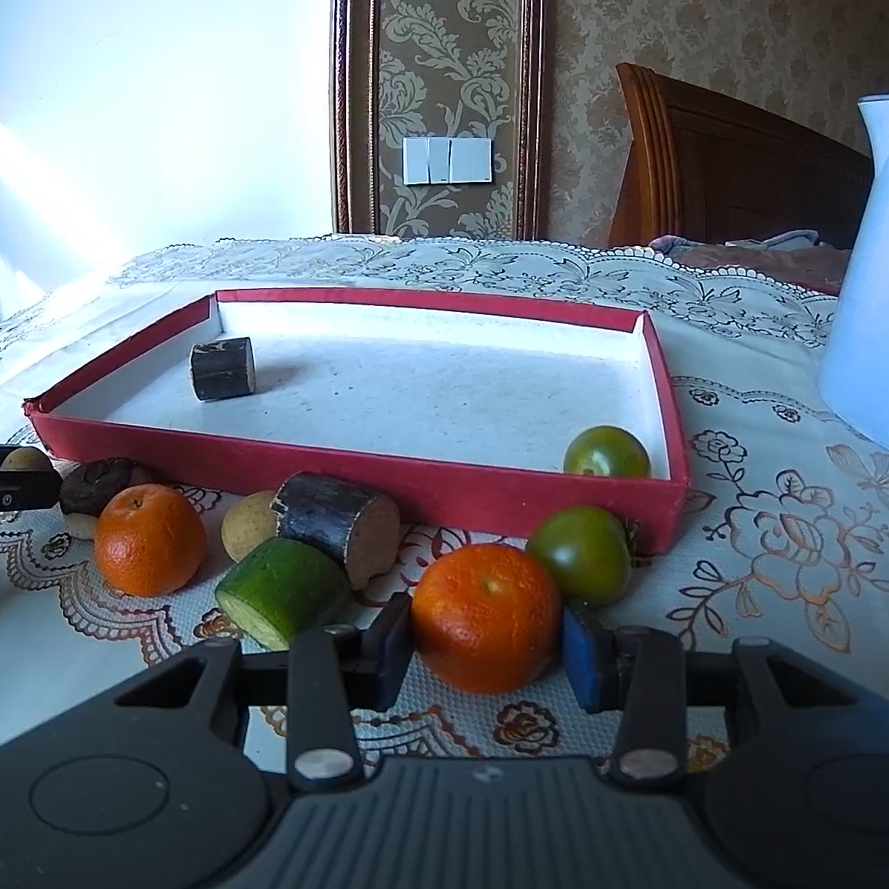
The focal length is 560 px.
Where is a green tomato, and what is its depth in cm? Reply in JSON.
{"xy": [578, 544], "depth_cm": 16.4}
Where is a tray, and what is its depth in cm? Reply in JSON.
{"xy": [451, 403], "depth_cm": 28.9}
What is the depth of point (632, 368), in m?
0.334
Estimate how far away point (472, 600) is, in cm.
12.6
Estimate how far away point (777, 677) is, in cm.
7.6
